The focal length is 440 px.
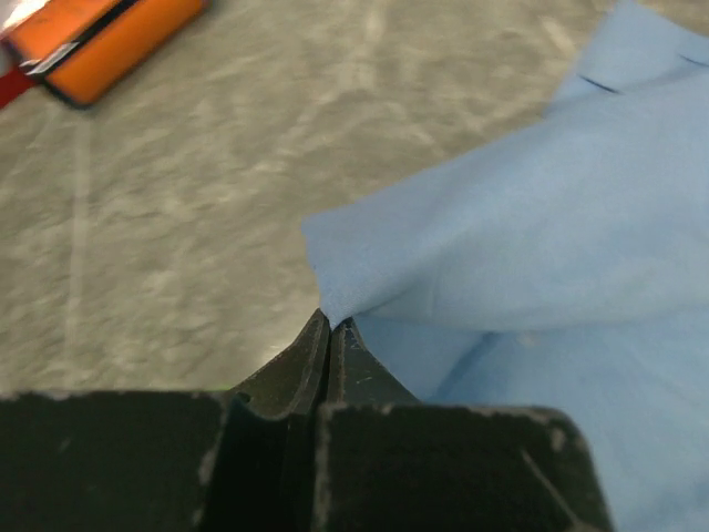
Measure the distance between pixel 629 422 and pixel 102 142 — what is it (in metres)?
0.409

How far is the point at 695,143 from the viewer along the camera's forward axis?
0.874 feet

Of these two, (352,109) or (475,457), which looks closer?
(475,457)

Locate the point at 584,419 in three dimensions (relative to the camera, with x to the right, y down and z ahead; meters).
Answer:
(0.144, 0.094, 0.268)

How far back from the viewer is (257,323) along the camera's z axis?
0.969 ft

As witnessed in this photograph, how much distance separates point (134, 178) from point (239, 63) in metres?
0.116

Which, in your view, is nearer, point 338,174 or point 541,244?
point 541,244

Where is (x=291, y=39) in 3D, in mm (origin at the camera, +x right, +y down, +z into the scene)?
(-46, -173, 324)

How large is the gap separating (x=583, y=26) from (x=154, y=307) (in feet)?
1.215

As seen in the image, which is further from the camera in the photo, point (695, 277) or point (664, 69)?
point (664, 69)

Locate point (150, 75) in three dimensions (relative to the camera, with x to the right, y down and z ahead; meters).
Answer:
(-0.154, -0.146, 0.325)

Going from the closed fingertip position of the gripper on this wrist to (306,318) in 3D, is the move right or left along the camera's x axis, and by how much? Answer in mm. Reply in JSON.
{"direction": "left", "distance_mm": 26}

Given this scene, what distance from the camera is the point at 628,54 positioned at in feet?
1.019

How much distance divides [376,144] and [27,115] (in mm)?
266

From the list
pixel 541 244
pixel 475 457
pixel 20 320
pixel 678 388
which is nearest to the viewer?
pixel 475 457

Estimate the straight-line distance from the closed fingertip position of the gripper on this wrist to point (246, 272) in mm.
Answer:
167

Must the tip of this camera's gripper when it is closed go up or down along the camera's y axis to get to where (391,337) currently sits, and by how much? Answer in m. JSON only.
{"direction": "down", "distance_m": 0.025}

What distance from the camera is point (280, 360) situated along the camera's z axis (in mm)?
97

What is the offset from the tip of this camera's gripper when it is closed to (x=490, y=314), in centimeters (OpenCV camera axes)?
(8.5, 0.8, 10.0)

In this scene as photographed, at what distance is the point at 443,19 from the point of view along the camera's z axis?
32.1 cm

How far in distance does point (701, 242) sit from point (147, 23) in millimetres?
385

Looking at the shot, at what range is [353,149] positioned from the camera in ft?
1.017

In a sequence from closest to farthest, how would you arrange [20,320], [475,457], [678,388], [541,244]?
1. [475,457]
2. [541,244]
3. [678,388]
4. [20,320]

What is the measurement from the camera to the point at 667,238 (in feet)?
0.837

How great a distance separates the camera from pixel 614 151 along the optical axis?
259 millimetres

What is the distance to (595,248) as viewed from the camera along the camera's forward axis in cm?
24.9

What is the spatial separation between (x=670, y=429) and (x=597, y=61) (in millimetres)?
254
